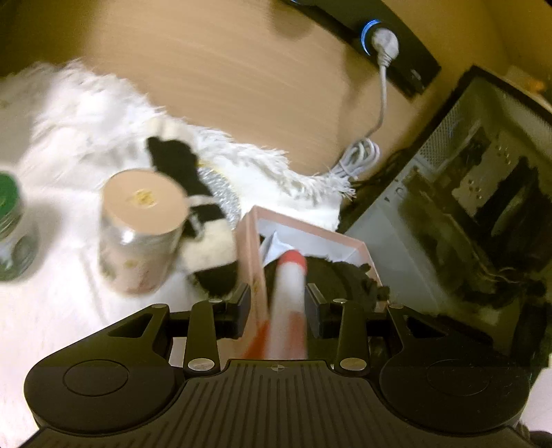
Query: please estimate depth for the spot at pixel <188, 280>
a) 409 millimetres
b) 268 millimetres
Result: b) 268 millimetres
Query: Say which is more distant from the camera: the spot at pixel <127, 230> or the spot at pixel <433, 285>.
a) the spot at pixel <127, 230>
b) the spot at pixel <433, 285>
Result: b) the spot at pixel <433, 285>
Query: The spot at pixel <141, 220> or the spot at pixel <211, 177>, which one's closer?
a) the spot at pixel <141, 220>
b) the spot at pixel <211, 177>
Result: a) the spot at pixel <141, 220>
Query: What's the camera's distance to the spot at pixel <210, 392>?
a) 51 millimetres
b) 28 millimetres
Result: a) 51 millimetres
